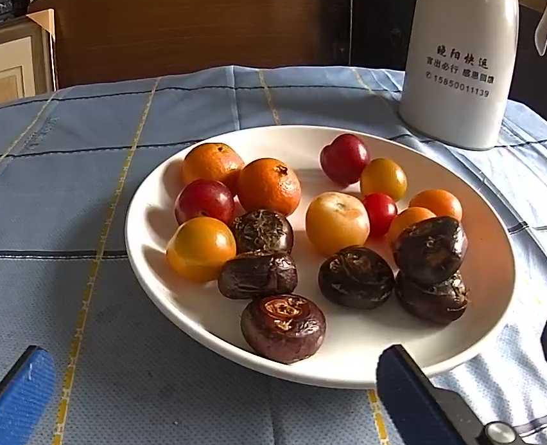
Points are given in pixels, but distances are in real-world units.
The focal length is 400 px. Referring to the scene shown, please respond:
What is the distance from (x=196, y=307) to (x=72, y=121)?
14.01 inches

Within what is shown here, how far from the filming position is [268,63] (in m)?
1.122

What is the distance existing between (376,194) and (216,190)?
112 millimetres

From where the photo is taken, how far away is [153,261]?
21.7 cm

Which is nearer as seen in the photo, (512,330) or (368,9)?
(512,330)

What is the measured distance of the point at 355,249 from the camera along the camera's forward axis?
0.227 meters

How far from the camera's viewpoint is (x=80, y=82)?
101.6 centimetres

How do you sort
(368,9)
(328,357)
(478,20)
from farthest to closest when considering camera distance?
1. (368,9)
2. (478,20)
3. (328,357)

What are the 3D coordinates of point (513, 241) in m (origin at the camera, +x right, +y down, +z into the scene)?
(0.210, 0.014, 0.297)

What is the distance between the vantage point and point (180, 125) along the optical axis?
1.406 feet

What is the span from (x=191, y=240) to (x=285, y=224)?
6.1cm

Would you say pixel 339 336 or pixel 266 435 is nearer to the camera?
pixel 266 435

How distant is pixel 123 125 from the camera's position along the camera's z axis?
42.6cm

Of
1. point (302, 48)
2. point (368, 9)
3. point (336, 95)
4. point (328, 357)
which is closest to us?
point (328, 357)

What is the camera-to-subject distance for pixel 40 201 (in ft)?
0.980

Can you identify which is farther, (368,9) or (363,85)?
(368,9)

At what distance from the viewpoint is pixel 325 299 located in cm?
22.3

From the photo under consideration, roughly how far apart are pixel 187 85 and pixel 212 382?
45.1 centimetres

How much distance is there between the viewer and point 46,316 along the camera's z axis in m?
0.206

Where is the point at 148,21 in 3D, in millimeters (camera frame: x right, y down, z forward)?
(-337, -582, 988)

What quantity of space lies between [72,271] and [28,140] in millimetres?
254

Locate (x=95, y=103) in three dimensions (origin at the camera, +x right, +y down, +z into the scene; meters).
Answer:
(-0.237, -0.165, 0.482)
